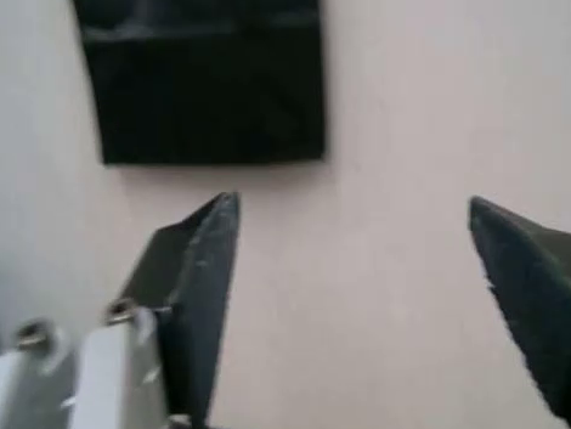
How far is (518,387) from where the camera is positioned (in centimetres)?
48.1

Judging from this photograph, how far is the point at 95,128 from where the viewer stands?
0.529 meters

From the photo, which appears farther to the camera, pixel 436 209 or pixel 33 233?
pixel 33 233

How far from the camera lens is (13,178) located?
62.9 centimetres

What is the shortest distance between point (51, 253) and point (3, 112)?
175 mm

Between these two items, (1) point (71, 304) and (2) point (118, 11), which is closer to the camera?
(2) point (118, 11)

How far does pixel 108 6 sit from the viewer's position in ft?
1.529

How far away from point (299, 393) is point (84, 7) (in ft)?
1.568

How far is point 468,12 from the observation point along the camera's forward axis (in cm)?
37.7

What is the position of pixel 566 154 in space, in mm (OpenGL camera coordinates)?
(288, 46, -387)

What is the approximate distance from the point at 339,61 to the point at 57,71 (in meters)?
0.385

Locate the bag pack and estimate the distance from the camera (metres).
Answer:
(201, 40), 0.444 metres

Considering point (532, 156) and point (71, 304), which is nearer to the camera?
point (532, 156)

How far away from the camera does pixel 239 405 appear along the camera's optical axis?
0.632 metres

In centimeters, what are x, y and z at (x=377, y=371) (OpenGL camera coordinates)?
(12.6, -16.2, -53.6)

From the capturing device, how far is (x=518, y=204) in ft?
1.366

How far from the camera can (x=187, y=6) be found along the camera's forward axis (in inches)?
17.17

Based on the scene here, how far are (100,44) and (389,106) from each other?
0.349 meters
